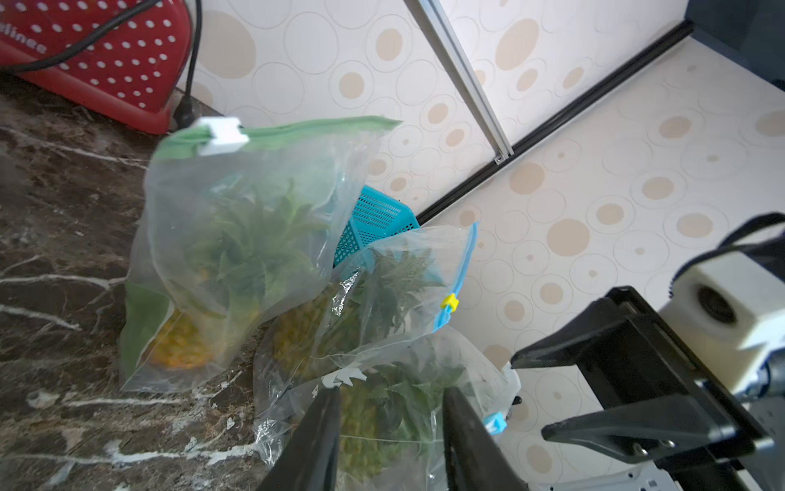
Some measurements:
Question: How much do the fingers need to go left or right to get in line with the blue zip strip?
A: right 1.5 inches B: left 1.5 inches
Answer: A

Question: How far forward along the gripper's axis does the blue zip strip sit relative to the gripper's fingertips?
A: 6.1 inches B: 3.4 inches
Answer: B

